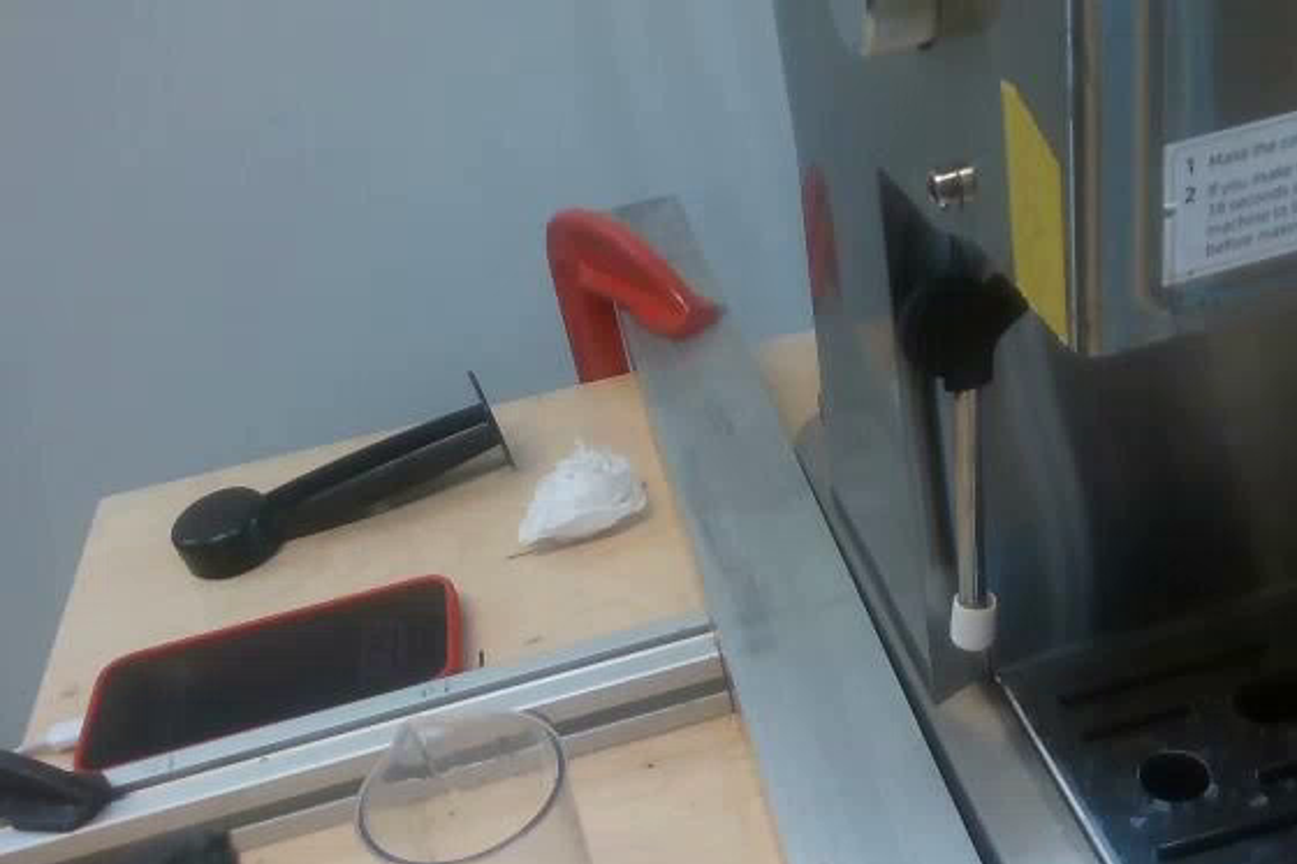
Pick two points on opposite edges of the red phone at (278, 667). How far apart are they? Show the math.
True size ~ 14.7 cm
Edges: (85, 719), (461, 619)
Size in pixels = sqrt((461 - 85)**2 + (719 - 619)**2) = 389 px
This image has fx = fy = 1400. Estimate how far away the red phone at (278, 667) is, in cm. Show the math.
Depth = focal length * true size / size in pixels = 1400 * 14.7 / 389 = 52.9 cm
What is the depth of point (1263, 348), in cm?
38.4
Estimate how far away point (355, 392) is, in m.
1.051
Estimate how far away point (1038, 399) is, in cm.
37.5
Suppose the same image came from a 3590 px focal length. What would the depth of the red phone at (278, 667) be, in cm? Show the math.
Depth = focal length * true size / size in pixels = 3590 * 14.7 / 389 = 135.7 cm
